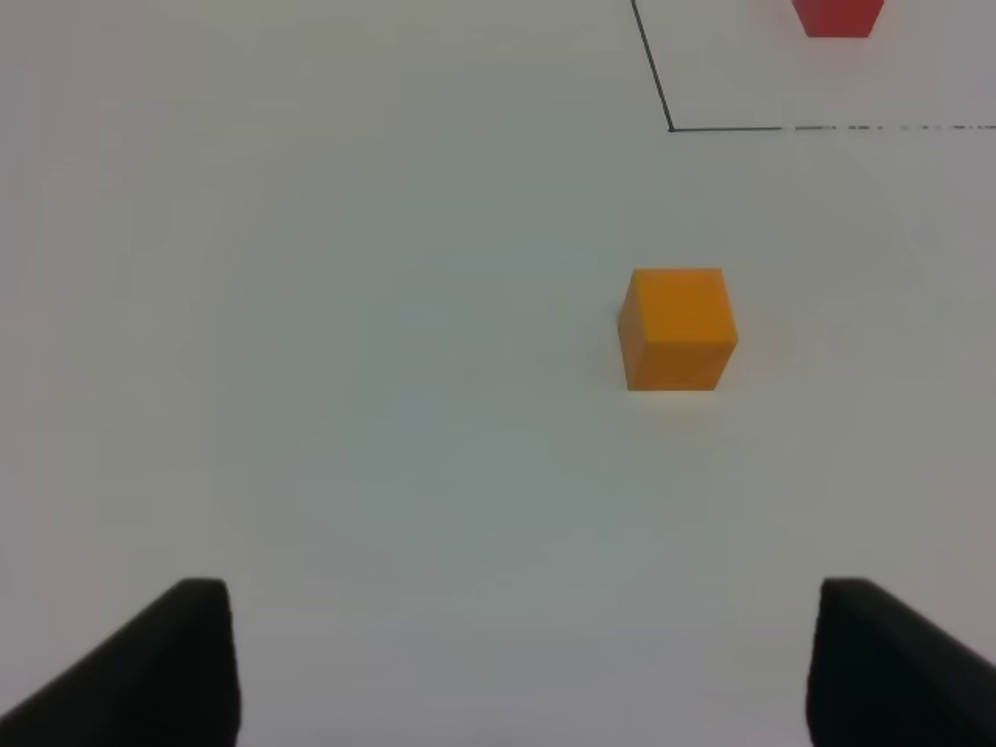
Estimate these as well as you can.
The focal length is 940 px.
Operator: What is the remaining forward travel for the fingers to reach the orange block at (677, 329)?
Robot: About 26.6 centimetres along the axis.
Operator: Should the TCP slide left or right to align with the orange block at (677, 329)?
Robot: My answer: right.
